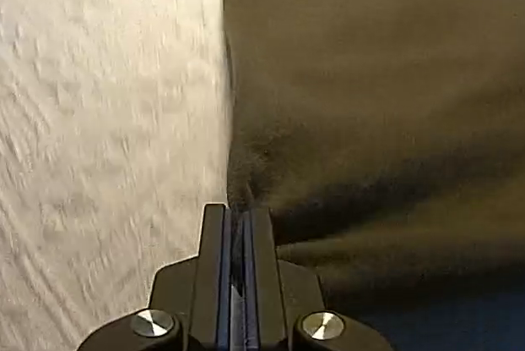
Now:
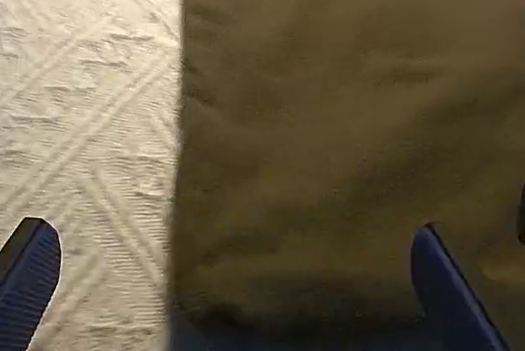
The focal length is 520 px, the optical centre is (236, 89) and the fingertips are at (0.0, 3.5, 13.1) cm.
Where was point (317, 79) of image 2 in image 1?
[364, 89]
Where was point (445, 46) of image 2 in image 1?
[485, 36]
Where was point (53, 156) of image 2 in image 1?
[121, 199]
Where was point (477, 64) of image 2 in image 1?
[518, 50]
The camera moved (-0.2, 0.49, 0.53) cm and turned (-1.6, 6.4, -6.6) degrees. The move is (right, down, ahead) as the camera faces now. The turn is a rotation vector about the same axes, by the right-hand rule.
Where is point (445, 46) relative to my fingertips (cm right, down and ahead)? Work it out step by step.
Match in image 1: (485, 36)
Lens distortion: too large to triangulate
Depth ≈ 21.2 cm
Right of the camera ≈ 9.0 cm
Down from the camera ≈ -1.9 cm
From the fingertips = (right, down, depth) - fingertips = (9.0, -1.9, 21.2) - (0.0, 3.5, 13.1) = (9.0, -5.4, 8.1) cm
Between the fingers? no
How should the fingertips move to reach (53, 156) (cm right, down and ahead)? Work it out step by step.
Match in image 1: (121, 199)
Lens distortion: small
With the camera's turn undone = (121, 199) rotated by (1.6, -6.4, 6.6) degrees = (48, 170)
Shift in y = 170 - 156 = 14 px
Pixels from centre = 170 - 89 = 81 px
Depth = (focal length · move down - pixels from centre · move ahead) / shift = (520 · 0.49 - 81 · 0.53) / 14 = (254.8 - 42.93) / 14 = 211.87 / 14 = 15.1 cm
Right of the camera ≈ -5.6 cm
Down from the camera ≈ 2.0 cm
From the fingertips = (right, down, depth) - fingertips = (-5.6, 2.0, 15.1) - (0.0, 3.5, 13.1) = (-5.6, -1.5, 2.0) cm
Between the fingers? no
